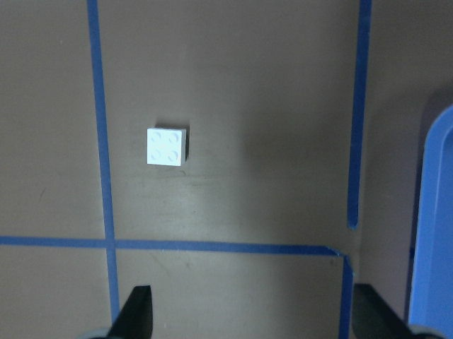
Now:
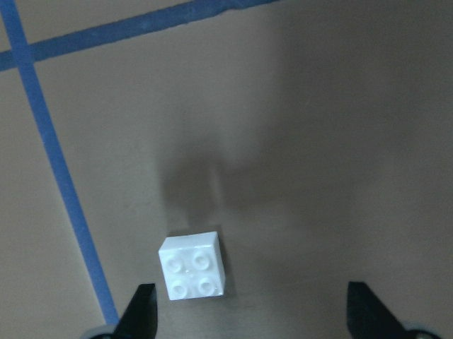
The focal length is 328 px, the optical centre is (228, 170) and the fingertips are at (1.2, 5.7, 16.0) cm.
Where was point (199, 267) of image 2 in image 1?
[170, 144]
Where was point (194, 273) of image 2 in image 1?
[166, 148]
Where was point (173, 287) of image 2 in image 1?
[150, 154]
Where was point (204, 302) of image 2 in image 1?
[167, 170]
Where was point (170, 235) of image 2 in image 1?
[157, 126]
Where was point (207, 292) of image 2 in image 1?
[170, 162]
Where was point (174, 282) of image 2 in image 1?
[152, 151]
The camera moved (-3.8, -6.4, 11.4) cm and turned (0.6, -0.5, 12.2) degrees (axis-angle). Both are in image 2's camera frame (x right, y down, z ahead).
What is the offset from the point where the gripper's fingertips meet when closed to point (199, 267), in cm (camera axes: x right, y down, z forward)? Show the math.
In image 1: (170, 144)
Lens distortion: small
Without the rotation = (170, 144) rotated by (-0.6, 0.5, -12.2) degrees = (169, 160)
Parallax in y = 160 - 267 = -107 px
Pixels from centre = 160 - 170 = -10 px
Depth = (focal length * move down - pixels from centre * move ahead) / parallax = (328 * (-6.4) - (-10) * 11.4) / (-107) = (-2099.2 - (-114)) / (-107) = -1985.2 / (-107) = 18.6 cm
Right of the camera = (x - centre x) * depth / focal length = (199 - 228) * 18.6 / 328 = -1.6 cm
Down from the camera = (y - centre y) * depth / focal length = (267 - 170) * 18.6 / 328 = 5.5 cm
From the fingertips = (right, down, depth) - fingertips = (-1.6, 5.5, 18.6) - (1.2, 5.7, 16.0) = (-2.8, -0.2, 2.6) cm
Is that point where the fingertips would close? no
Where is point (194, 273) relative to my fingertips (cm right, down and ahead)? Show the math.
In image 1: (166, 148)
Lens distortion: small
Without the rotation = (166, 148) rotated by (-0.6, 0.5, -12.2) degrees = (166, 165)
Parallax in y = 165 - 273 = -108 px
Pixels from centre = 165 - 170 = -5 px
Depth = (focal length * move down - pixels from centre * move ahead) / parallax = (328 * (-6.4) - (-5) * 11.4) / (-108) = (-2099.2 - (-57)) / (-108) = -2042.2 / (-108) = 18.9 cm
Right of the camera = (x - centre x) * depth / focal length = (194 - 228) * 18.9 / 328 = -2.0 cm
Down from the camera = (y - centre y) * depth / focal length = (273 - 170) * 18.9 / 328 = 5.9 cm
From the fingertips = (right, down, depth) - fingertips = (-2.0, 5.9, 18.9) - (1.2, 5.7, 16.0) = (-3.2, 0.2, 2.9) cm
Is that point where the fingertips would close? no
